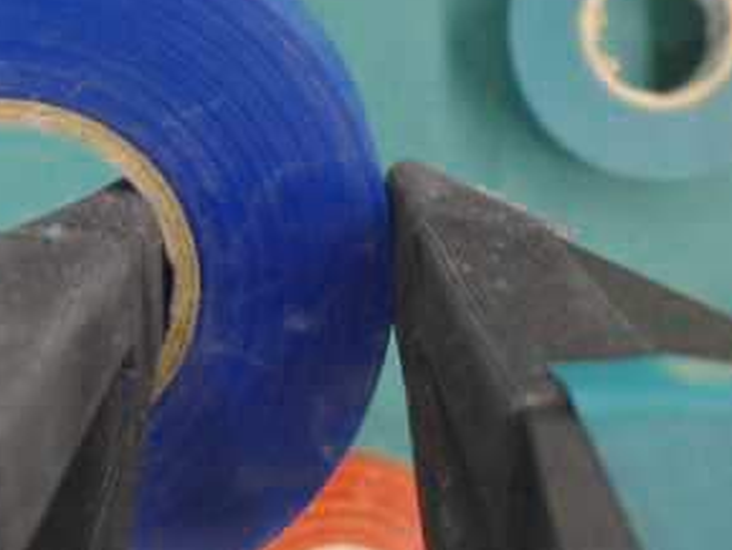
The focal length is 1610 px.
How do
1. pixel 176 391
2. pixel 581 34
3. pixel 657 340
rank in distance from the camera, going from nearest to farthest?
pixel 657 340
pixel 176 391
pixel 581 34

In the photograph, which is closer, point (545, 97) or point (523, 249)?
point (523, 249)

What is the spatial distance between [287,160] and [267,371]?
0.02m

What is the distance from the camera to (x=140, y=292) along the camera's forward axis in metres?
0.14

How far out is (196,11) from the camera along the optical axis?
0.14 meters

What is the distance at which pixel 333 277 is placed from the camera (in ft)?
0.51

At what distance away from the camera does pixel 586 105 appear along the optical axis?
374 mm

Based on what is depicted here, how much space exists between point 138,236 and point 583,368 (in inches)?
2.03

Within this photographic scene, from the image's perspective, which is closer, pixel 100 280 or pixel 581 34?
pixel 100 280

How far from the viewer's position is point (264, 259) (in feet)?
0.51

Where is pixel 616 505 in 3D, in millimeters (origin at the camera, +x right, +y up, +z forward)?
(13, -12, 86)

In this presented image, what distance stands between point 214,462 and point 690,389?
0.07 m

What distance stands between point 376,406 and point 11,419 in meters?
0.30

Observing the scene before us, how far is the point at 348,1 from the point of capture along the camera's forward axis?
0.39 meters

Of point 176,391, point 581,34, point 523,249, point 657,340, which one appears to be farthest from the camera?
point 581,34

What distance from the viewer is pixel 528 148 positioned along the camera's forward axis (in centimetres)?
39.1

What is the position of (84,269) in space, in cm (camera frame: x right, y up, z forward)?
(-2.2, 0.0, 12.5)

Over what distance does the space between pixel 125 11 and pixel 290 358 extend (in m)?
0.04

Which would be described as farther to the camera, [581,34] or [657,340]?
[581,34]

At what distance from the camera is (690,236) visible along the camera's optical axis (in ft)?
1.30

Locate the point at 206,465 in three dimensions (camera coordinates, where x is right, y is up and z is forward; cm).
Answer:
(-1.6, -1.9, 16.1)

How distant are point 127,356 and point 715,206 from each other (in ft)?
0.92

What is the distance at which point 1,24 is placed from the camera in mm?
142
